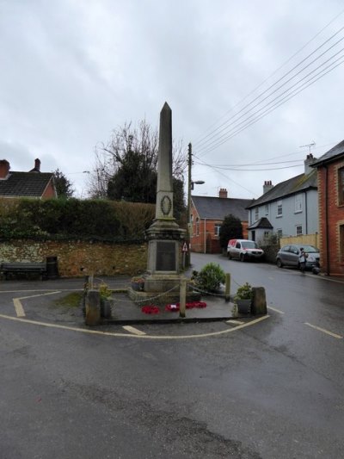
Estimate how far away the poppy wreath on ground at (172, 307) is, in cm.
982.8
